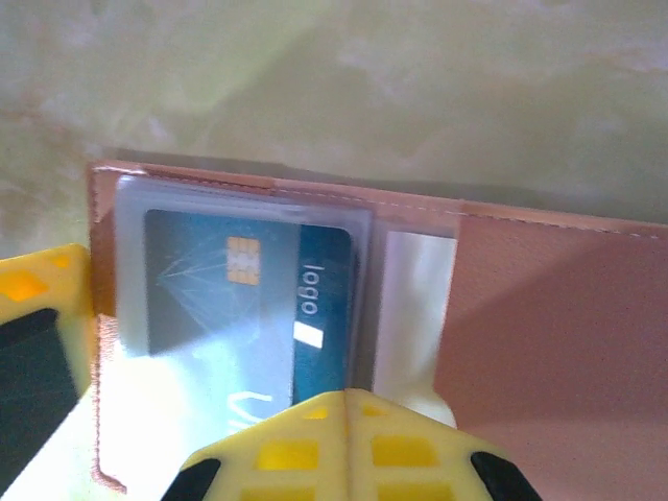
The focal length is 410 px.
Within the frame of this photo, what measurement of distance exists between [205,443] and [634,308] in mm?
112

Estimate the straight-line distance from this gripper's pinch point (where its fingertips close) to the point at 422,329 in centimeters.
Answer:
2.6

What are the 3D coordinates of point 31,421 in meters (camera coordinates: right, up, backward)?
(-0.071, -0.040, -0.094)

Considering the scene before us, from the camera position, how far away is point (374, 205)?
9.4cm

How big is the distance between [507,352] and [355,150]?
5.7cm

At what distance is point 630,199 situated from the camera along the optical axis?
3.12 inches

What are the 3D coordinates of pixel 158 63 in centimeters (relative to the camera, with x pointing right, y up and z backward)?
(-4.7, 4.9, -10.6)

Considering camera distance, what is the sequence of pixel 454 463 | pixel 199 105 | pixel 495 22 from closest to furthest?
pixel 454 463 → pixel 495 22 → pixel 199 105

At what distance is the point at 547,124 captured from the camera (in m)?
0.081

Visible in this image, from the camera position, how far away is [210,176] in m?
0.106

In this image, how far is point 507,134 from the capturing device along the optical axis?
0.084m

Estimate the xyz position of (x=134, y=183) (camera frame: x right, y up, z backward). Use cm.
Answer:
(-5.3, 1.8, -10.6)

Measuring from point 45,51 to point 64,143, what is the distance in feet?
0.086

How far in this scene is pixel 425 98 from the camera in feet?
0.288

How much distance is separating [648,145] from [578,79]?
18mm

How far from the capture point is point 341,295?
3.69 inches

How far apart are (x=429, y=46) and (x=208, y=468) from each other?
89mm

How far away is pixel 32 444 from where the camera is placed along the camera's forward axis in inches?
3.84

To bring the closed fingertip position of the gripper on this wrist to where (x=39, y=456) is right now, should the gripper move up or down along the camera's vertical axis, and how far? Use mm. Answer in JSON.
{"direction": "down", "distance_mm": 40}

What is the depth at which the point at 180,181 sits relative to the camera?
105 millimetres

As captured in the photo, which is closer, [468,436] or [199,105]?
[468,436]

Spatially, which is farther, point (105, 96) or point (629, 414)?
point (105, 96)

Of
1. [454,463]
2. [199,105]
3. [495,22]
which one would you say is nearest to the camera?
[454,463]

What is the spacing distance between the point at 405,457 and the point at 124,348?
0.087m

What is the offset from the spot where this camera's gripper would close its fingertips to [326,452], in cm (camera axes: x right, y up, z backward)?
(-0.3, 0.4, 2.8)

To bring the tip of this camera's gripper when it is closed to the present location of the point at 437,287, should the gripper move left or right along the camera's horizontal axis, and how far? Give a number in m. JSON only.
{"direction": "right", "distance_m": 0.021}

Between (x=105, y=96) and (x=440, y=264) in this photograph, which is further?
(x=105, y=96)
